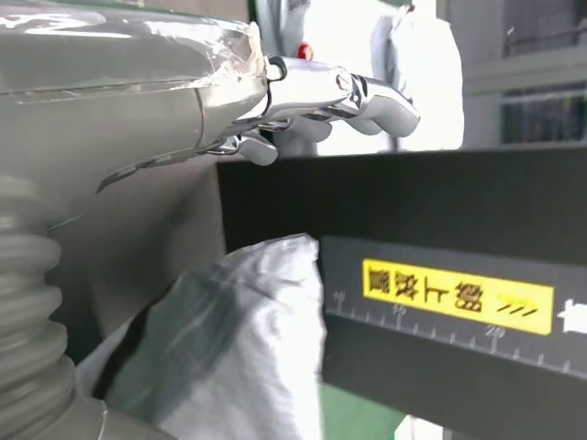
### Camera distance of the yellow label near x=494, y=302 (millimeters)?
180

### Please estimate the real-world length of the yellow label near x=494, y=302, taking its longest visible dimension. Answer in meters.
0.092

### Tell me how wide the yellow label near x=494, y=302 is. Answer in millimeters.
22

